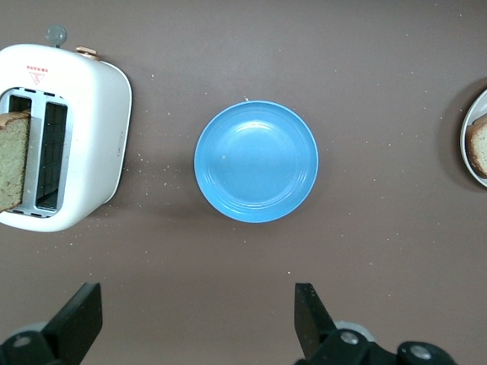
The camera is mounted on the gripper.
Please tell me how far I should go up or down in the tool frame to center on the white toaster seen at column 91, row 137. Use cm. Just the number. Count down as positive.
-7.6
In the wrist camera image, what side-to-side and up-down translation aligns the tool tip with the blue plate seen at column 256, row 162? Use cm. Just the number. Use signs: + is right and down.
6.9, -3.4
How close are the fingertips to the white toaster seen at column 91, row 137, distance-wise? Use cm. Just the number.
27.9
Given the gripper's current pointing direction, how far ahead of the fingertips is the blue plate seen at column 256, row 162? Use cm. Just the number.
38.0
